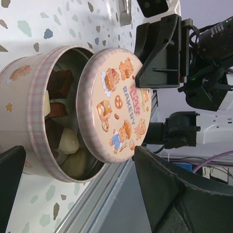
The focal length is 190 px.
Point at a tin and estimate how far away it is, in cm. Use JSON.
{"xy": [20, 114], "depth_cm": 14.3}
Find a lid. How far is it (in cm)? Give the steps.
Position in the image: (117, 107)
Endpoints: (113, 48), (113, 162)
Size in pixels = 162 - 48 = 114 px
Physical size ~ 12.2 cm
Depth = focal length * physical size / size in pixels = 190 * 12.2 / 114 = 20.3 cm
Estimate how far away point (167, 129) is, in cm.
48.8
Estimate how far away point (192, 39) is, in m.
0.315
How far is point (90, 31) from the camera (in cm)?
32.7
